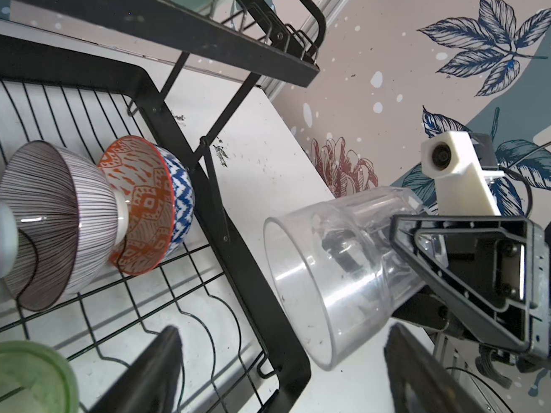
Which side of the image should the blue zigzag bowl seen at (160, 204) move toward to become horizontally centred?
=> right
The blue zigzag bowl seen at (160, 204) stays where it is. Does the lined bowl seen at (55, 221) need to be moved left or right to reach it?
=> right
